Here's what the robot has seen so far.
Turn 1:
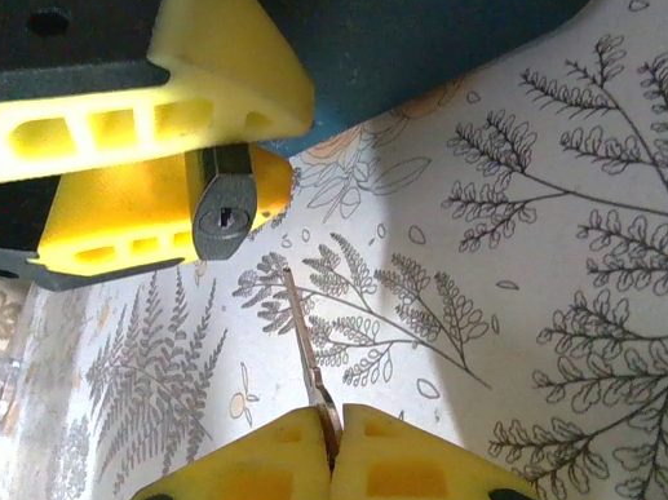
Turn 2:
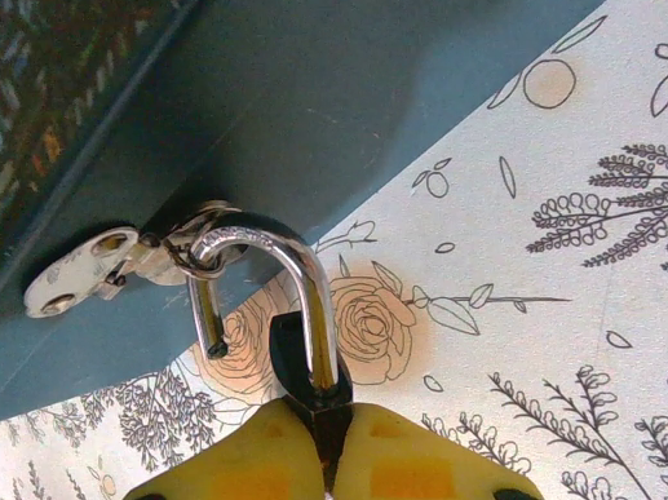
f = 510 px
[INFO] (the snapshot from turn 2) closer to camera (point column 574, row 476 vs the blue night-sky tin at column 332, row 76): the blue night-sky tin at column 332, row 76
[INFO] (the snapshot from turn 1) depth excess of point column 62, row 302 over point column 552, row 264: 0.31 m
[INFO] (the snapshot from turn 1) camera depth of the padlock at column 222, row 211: 0.11 m
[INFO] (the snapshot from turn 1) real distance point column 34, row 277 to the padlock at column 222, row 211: 0.05 m
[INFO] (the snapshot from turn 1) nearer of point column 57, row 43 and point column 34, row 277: point column 57, row 43
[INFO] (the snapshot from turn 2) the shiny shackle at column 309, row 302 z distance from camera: 0.08 m
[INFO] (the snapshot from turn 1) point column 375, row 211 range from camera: 0.14 m
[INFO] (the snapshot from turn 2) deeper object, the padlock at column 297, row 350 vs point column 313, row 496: the padlock at column 297, row 350
